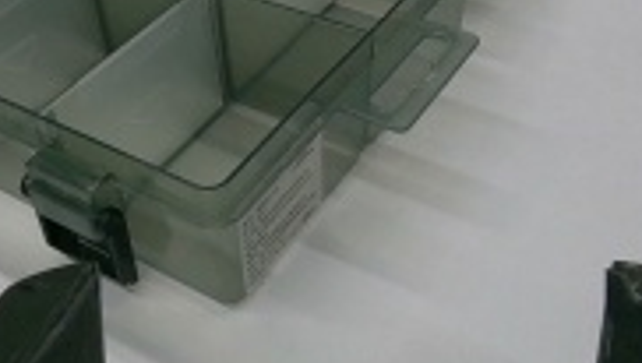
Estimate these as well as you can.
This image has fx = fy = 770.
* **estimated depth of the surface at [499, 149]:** 22 centimetres.
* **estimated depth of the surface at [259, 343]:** 17 centimetres.
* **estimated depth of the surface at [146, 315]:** 18 centimetres.
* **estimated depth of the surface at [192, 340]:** 18 centimetres.
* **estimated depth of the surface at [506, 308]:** 18 centimetres.
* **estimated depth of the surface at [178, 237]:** 17 centimetres.
